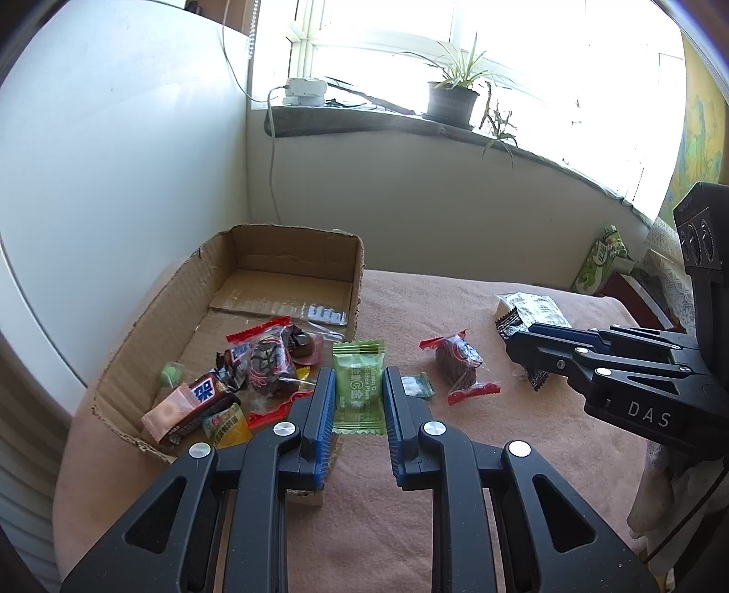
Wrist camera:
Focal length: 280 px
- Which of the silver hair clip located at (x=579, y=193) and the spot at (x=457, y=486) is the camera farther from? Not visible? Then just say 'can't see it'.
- can't see it
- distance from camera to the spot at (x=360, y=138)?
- 22.5 inches
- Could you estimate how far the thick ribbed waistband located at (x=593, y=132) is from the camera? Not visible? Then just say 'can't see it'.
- can't see it
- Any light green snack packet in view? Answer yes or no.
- Yes
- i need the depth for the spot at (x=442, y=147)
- 23.0 inches
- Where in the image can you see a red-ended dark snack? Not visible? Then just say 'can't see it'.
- (x=457, y=361)
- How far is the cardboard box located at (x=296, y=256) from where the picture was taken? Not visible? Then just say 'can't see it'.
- 12.5 inches
